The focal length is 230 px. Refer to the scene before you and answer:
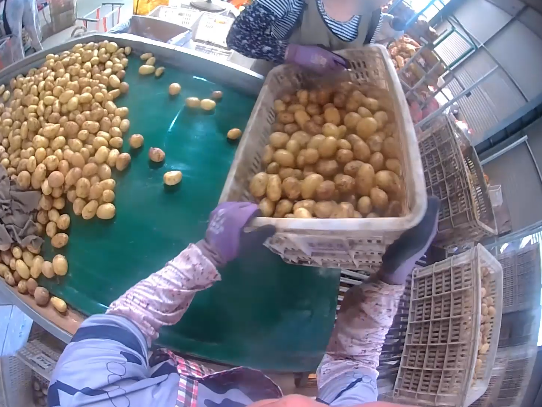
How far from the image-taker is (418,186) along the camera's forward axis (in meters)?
0.272

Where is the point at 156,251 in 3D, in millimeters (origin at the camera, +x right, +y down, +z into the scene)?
(-283, 119, 510)

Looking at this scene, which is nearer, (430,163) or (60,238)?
(60,238)

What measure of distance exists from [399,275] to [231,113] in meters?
0.675

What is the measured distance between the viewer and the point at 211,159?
662 millimetres

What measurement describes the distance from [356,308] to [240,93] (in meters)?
0.730

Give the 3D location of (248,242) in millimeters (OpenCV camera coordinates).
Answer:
(-56, 97, 558)

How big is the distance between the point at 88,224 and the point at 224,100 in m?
0.585

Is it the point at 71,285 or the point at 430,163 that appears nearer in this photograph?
the point at 71,285

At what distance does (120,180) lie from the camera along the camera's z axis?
524 millimetres

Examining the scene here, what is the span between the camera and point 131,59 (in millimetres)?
651

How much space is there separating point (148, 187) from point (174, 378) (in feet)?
1.614

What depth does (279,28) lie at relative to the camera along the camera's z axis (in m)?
0.518

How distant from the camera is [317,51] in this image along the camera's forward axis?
56.1cm

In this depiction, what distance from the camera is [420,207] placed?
258mm

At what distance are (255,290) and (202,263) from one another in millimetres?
243

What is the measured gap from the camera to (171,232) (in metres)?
0.536

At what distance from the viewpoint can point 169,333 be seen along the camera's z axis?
429mm

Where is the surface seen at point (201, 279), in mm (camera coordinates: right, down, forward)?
(-112, 124, 345)

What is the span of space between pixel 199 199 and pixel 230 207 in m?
0.276
